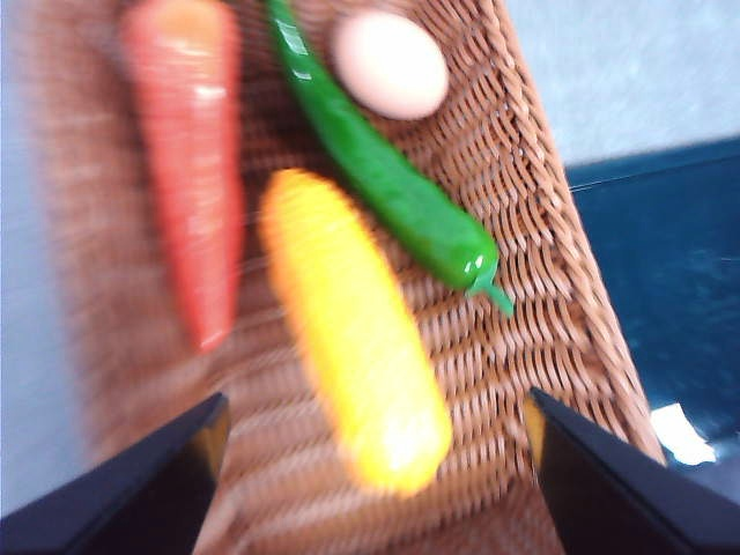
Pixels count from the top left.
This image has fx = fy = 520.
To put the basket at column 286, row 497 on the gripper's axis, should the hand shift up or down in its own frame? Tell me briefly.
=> It's down.
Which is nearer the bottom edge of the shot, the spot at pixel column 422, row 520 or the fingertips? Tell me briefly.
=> The spot at pixel column 422, row 520 is nearer the bottom of the shot than the fingertips.
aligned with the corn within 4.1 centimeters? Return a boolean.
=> True
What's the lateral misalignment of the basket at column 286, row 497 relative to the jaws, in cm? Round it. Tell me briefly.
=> Looks like 4 centimeters left.
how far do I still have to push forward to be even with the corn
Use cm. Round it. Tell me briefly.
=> Approx. 8 centimeters.
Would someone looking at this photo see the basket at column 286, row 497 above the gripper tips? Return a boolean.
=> False.
